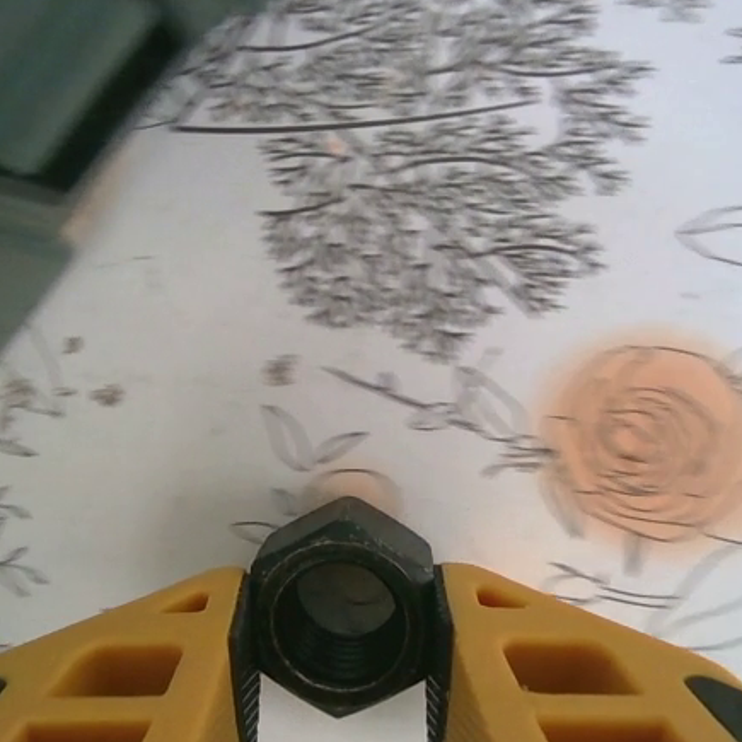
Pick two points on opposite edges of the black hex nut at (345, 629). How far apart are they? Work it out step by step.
Physical size ≈ 2.7 cm
Edges: (335, 501), (352, 712)
Size in pixels = sqrt((352 - 335)^2 + (712 - 501)^2) = 212 px
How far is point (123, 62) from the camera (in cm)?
6.6
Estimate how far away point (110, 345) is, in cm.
9.9
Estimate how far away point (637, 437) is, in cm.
9.1
